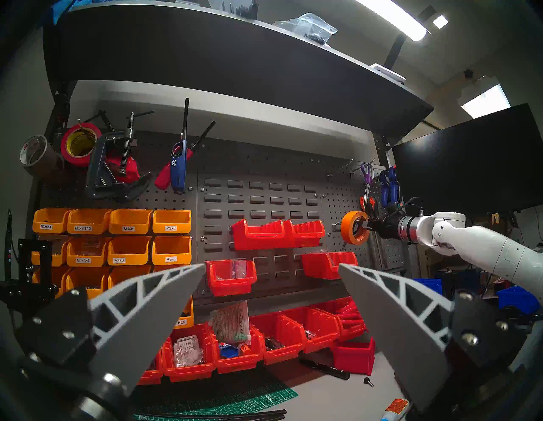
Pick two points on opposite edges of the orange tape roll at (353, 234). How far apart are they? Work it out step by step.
Actual span ≈ 11.4 cm
Edge pixels: (355, 211), (355, 244)
Span in pixels = 244 − 211 = 33 px
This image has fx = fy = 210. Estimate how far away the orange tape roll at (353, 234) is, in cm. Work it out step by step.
Depth = focal length × actual span / span in pixels = 210 × 11.4 / 33 = 72.5 cm
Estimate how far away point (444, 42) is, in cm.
104.9
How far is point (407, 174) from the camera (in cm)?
79.9
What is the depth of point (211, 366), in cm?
37.0
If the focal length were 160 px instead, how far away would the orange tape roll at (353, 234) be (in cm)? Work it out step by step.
Depth = focal length × actual span / span in pixels = 160 × 11.4 / 33 = 55.3 cm
